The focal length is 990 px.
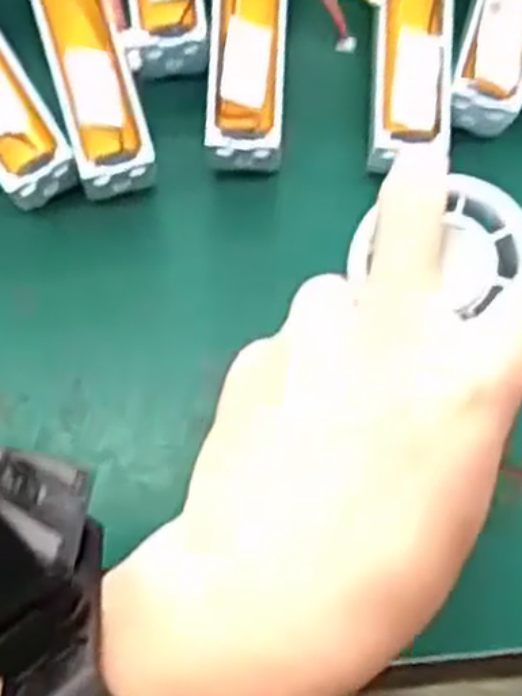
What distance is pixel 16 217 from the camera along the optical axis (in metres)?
0.374

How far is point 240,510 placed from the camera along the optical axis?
24.8 cm

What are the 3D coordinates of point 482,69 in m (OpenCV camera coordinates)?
(0.079, -0.099, 0.354)

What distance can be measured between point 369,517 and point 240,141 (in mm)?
161

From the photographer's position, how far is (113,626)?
23.7 centimetres

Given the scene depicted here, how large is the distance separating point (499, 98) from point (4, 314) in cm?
19.5

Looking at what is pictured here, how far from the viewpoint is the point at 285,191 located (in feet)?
1.224

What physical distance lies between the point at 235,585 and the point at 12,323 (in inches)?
6.41

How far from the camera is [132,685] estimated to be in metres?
0.229

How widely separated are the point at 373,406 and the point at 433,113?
142 millimetres

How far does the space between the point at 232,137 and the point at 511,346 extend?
0.139m

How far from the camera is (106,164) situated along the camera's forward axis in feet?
1.134

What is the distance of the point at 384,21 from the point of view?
355 mm

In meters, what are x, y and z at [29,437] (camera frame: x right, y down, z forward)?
(-0.083, 0.032, 0.351)

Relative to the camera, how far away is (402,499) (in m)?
0.242

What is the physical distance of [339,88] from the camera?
372mm

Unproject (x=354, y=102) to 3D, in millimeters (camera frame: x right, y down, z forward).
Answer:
(35, -92, 371)

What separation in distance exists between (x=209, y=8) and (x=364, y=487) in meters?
0.196
